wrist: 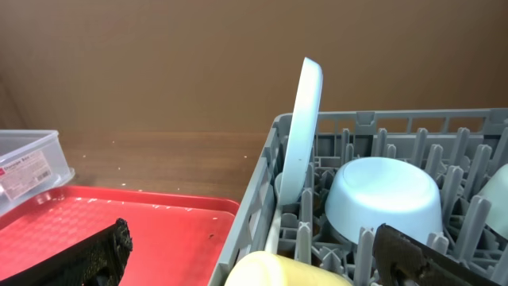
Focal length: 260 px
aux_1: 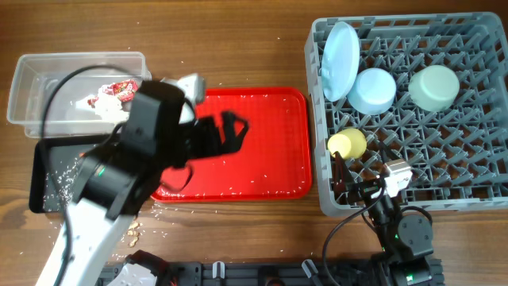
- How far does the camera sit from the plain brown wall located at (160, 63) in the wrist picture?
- approximately 64.5 cm
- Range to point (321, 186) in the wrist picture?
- approximately 37.6 cm
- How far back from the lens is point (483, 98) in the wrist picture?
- approximately 51.0 cm
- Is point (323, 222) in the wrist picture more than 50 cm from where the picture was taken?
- nope
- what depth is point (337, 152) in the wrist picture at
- approximately 45.1 cm
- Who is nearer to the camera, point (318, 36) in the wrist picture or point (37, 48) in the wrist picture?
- point (318, 36) in the wrist picture
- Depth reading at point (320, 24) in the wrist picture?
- approximately 52.1 cm
